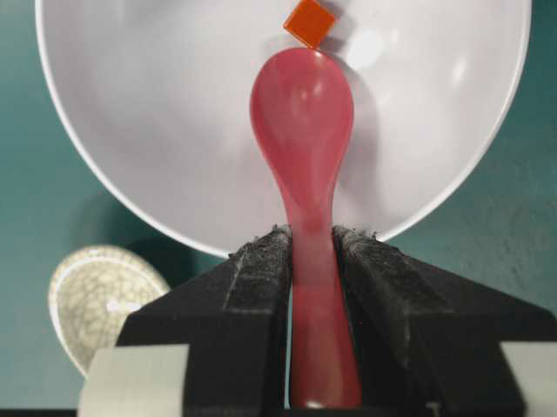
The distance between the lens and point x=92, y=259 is 0.263 metres.
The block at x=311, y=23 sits 0.221 metres from the camera.
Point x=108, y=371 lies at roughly 0.075 metres from the camera.
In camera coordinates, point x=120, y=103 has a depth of 0.212 metres.
